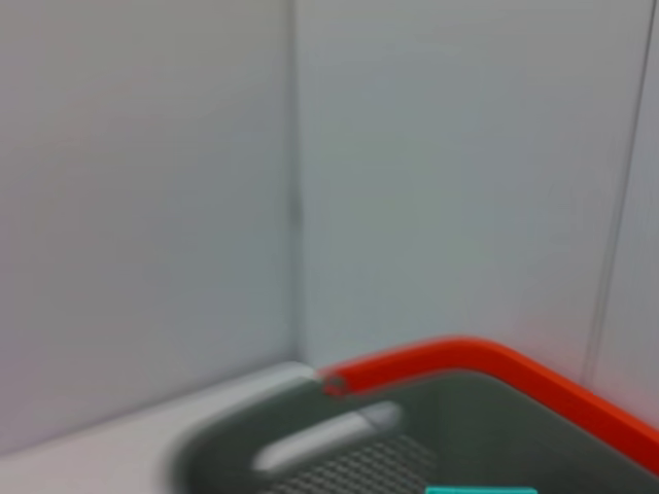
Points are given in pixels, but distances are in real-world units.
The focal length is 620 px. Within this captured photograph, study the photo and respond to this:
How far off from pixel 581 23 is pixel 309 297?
44.3 cm

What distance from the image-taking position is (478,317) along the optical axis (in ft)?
1.570

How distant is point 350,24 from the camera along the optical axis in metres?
0.542

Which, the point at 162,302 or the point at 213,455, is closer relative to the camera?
the point at 213,455

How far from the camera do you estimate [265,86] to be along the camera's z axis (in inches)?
26.18

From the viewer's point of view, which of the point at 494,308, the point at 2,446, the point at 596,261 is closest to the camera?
the point at 596,261

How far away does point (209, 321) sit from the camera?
0.733m

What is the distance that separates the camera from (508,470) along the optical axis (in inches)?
17.57

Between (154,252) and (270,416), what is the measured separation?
1.056ft

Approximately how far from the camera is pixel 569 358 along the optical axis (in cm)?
41.2

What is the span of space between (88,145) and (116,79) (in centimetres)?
6.9

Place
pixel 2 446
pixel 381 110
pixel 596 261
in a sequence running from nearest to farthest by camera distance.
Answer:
1. pixel 596 261
2. pixel 381 110
3. pixel 2 446

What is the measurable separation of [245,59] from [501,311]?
0.373 metres

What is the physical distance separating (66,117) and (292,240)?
0.267 m

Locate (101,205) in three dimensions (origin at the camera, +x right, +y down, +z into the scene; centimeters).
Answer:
(-23.4, -4.4, 62.7)

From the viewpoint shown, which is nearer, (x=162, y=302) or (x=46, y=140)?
(x=46, y=140)

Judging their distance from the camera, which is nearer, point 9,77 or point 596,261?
point 596,261

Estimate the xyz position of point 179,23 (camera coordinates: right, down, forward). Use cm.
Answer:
(-15.0, -21.6, 60.2)

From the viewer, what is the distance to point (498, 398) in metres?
0.438

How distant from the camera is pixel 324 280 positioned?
676mm

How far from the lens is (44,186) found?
598 mm

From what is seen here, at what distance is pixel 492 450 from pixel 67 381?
0.456 metres

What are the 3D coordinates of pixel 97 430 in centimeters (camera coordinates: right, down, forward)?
(-24.4, 18.6, 64.3)
